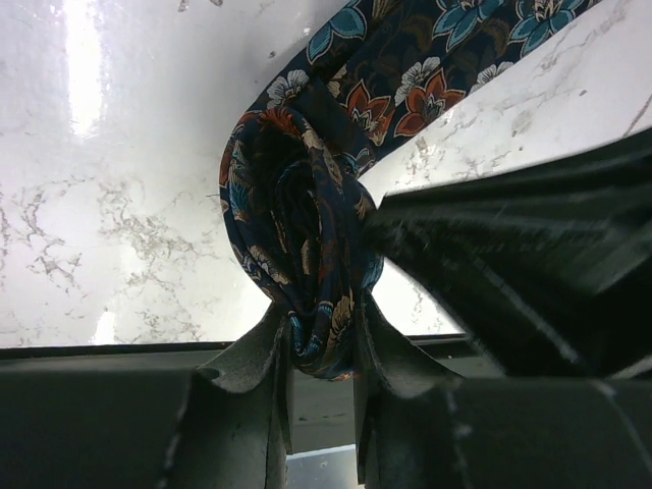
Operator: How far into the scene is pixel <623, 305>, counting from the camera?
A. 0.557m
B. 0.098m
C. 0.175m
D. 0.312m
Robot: B. 0.098m
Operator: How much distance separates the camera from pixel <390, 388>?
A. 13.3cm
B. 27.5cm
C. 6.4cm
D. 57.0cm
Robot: C. 6.4cm
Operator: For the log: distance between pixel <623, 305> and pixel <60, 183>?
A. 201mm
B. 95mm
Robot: A. 201mm
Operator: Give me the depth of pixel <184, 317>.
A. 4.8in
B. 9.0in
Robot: B. 9.0in
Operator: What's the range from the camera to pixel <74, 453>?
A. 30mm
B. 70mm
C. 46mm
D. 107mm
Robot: A. 30mm
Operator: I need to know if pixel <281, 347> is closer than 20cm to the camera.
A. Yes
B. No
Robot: A. Yes
